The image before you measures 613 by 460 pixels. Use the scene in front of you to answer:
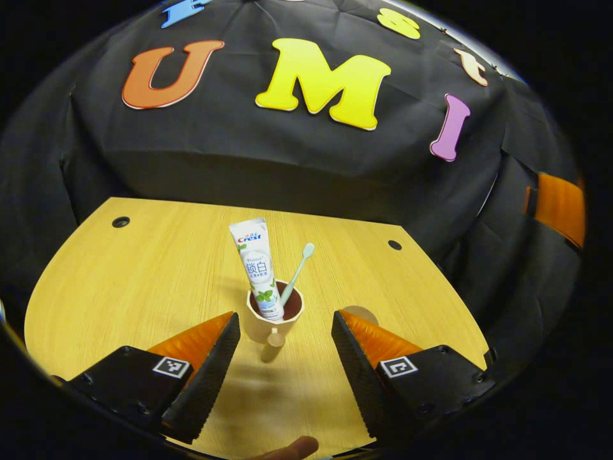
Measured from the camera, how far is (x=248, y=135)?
44.2 cm

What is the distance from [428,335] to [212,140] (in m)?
0.70

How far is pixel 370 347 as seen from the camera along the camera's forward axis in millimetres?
94

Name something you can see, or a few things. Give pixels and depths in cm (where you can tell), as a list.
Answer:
- toothpaste (257,268)
- cup (258,327): 22.2 cm
- wooden desktop (150,281): 27.2 cm

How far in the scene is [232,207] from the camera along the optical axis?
1.822 ft

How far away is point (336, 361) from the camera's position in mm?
243

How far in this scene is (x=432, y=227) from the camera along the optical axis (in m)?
0.75

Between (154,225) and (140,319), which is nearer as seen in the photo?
(140,319)

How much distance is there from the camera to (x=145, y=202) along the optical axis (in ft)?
1.51

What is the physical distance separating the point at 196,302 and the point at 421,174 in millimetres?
735

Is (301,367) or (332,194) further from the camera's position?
(332,194)

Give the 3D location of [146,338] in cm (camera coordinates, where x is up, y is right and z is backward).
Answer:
(-17.4, -22.0, -17.9)

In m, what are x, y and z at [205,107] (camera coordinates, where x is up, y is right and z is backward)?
(0.348, -0.239, -0.374)

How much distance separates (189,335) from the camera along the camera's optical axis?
0.10 meters

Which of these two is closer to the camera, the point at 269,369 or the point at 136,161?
the point at 269,369

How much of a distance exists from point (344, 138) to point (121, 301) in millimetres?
637

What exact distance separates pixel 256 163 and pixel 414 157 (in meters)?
0.48

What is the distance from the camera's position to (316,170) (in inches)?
20.85
